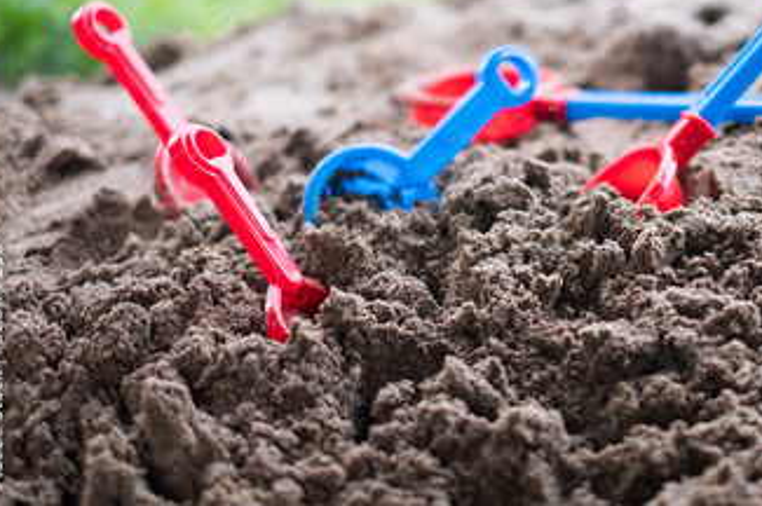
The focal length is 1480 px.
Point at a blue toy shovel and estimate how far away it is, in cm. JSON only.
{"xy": [667, 106], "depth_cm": 99.0}
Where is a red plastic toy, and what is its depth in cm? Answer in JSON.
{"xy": [247, 226], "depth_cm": 83.2}
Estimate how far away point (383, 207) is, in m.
0.892
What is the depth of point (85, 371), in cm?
78.3
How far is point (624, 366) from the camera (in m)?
0.753
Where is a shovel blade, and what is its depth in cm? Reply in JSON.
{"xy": [657, 165], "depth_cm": 90.1}
